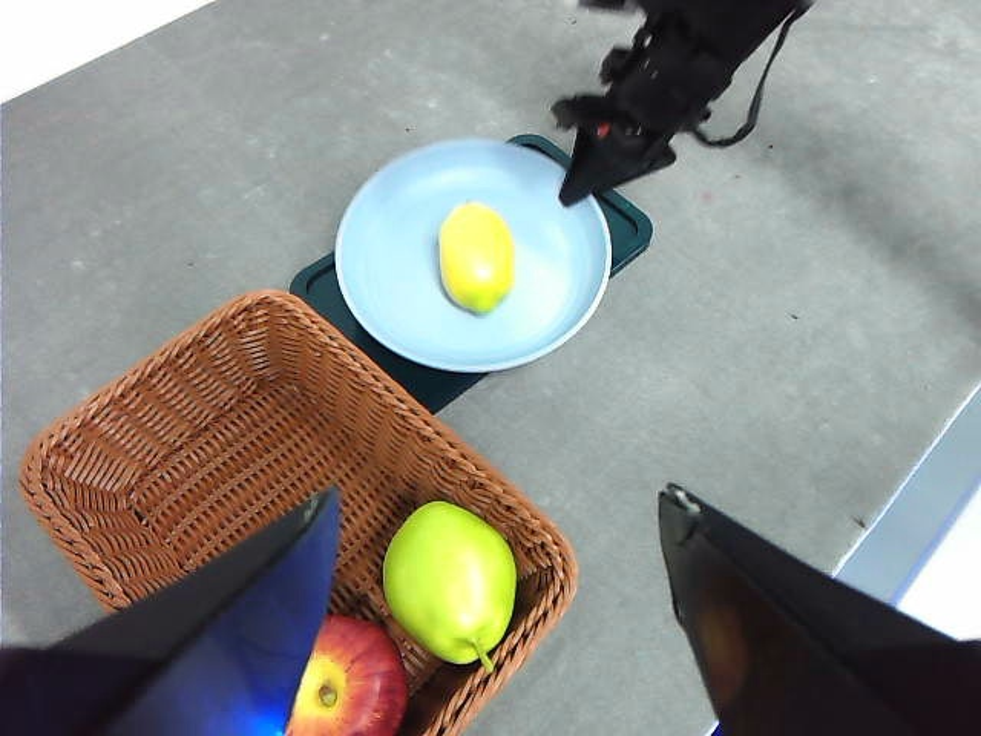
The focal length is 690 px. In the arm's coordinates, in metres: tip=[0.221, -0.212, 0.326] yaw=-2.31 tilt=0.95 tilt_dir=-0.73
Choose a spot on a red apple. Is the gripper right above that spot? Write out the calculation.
Red apple: at (353, 690)
Where the gripper would land: (510, 726)
Offset right in the picture ≈ -0.075 m
Offset up in the picture ≈ 0.007 m
Picture right, in the arm's axes = (cos(yaw), sin(yaw)) = (cos(-2.31), sin(-2.31)) = (-0.674, -0.739)
Picture up, in the arm's axes = (-sin(yaw), cos(yaw)) = (0.739, -0.674)
Move = offset right × picture right + offset up × picture up = -0.075 × (-0.674, -0.739) + 0.007 × (0.739, -0.674) = (0.056, 0.051) m
Target = tip + move = (0.221, -0.212) + (0.056, 0.051) = (0.277, -0.161) m
Distance to move = √(0.056² + 0.051²) = 0.076 m
Lined up (within 0.02 m)? 0.076 ≥ 0.02, so no
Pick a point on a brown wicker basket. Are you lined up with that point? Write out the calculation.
Brown wicker basket: at (256, 410)
Where the gripper would land: (510, 726)
Offset right in the picture ≈ -0.175 m
Offset up in the picture ≈ 0.195 m
Picture right, in the arm's axes = (cos(yaw), sin(yaw)) = (cos(-2.31), sin(-2.31)) = (-0.674, -0.739)
Picture up, in the arm's axes = (-sin(yaw), cos(yaw)) = (0.739, -0.674)
Move = offset right × picture right + offset up × picture up = -0.175 × (-0.674, -0.739) + 0.195 × (0.739, -0.674) = (0.262, -0.002) m
Target = tip + move = (0.221, -0.212) + (0.262, -0.002) = (0.483, -0.214) m
Distance to move = √(0.262² + (-0.002)²) = 0.262 m
Lined up (within 0.02 m)? 0.262 ≥ 0.02, so no
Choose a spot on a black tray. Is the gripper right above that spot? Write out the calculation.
Black tray: at (434, 387)
Where the gripper would land: (510, 726)
Offset right in the picture ≈ -0.053 m
Offset up in the picture ≈ 0.217 m
Picture right, in the arm's axes = (cos(yaw), sin(yaw)) = (cos(-2.31), sin(-2.31)) = (-0.674, -0.739)
Picture up, in the arm's axes = (-sin(yaw), cos(yaw)) = (0.739, -0.674)
Move = offset right × picture right + offset up × picture up = -0.053 × (-0.674, -0.739) + 0.217 × (0.739, -0.674) = (0.196, -0.107) m
Target = tip + move = (0.221, -0.212) + (0.196, -0.107) = (0.417, -0.319) m
Distance to move = √(0.196² + (-0.107)²) = 0.223 m
Lined up (within 0.02 m)? 0.223 ≥ 0.02, so no
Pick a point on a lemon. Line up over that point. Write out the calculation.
Lemon: at (475, 233)
Where the gripper would land: (510, 726)
Offset right in the picture ≈ -0.022 m
Offset up in the picture ≈ 0.311 m
Picture right, in the arm's axes = (cos(yaw), sin(yaw)) = (cos(-2.31), sin(-2.31)) = (-0.674, -0.739)
Picture up, in the arm's axes = (-sin(yaw), cos(yaw)) = (0.739, -0.674)
Move = offset right × picture right + offset up × picture up = -0.022 × (-0.674, -0.739) + 0.311 × (0.739, -0.674) = (0.245, -0.193) m
Target = tip + move = (0.221, -0.212) + (0.245, -0.193) = (0.466, -0.405) m
Distance to move = √(0.245² + (-0.193)²) = 0.312 m
Lined up to begin with (within 0.02 m)? 0.312 ≥ 0.02, so no
